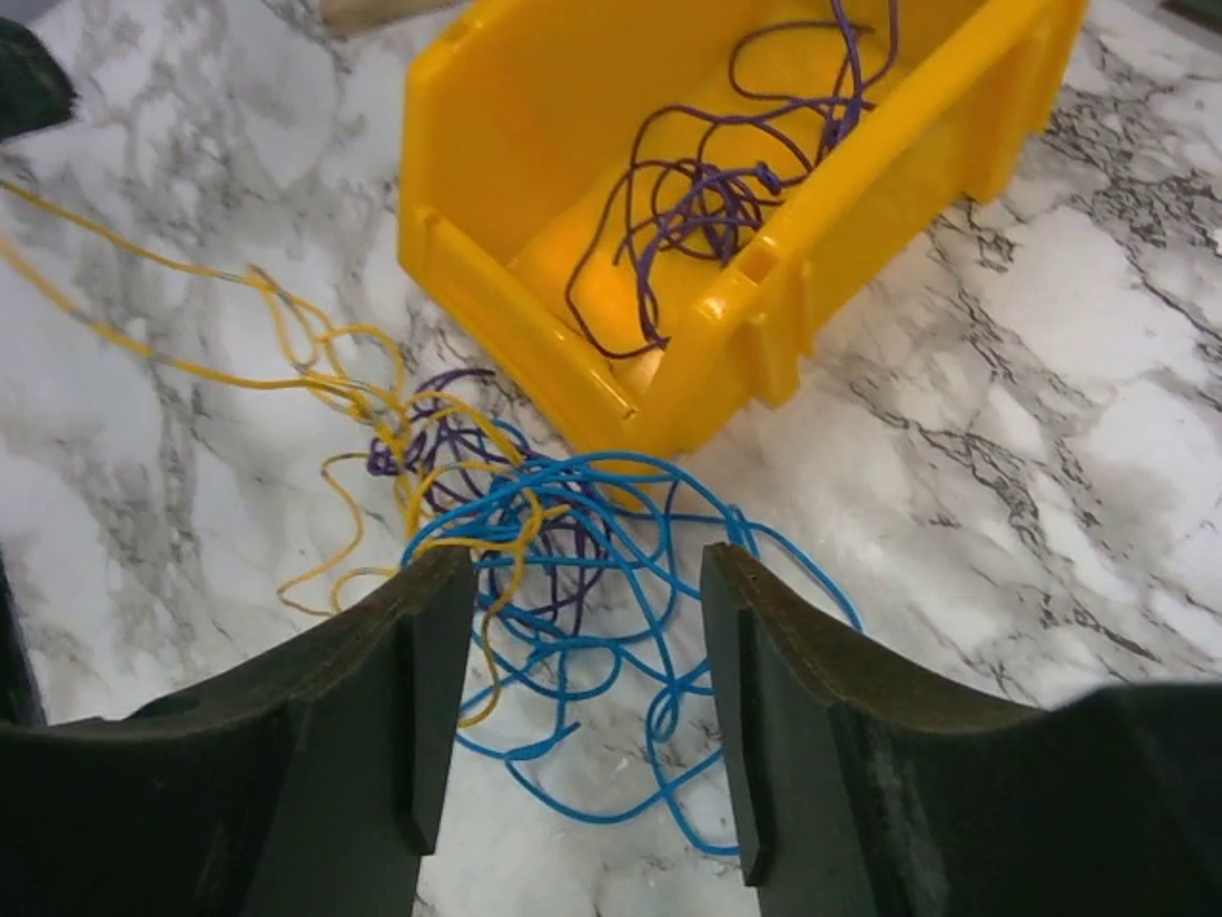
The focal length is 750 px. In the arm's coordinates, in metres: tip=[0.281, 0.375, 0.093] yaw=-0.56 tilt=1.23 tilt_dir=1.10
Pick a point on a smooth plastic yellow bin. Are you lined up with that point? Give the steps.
Smooth plastic yellow bin: at (531, 94)
Going straight down, the gripper lands at: (658, 614)
Gap right in the picture ≈ -0.023 m
Gap up in the picture ≈ 0.146 m
Picture right, in the arm's axes = (cos(yaw), sin(yaw)) = (cos(-0.56), sin(-0.56)) = (0.847, -0.531)
Picture up, in the arm's axes = (-sin(yaw), cos(yaw)) = (0.531, 0.847)
Move = gap right × picture right + gap up × picture up = -0.023 × (0.847, -0.531) + 0.146 × (0.531, 0.847) = (0.058, 0.136) m
Goal = tip + move = (0.281, 0.375) + (0.058, 0.136) = (0.339, 0.511) m
Distance to move = √(0.058² + 0.136²) = 0.148 m
Lined up (within 0.02 m)? 0.148 ≥ 0.02, so no
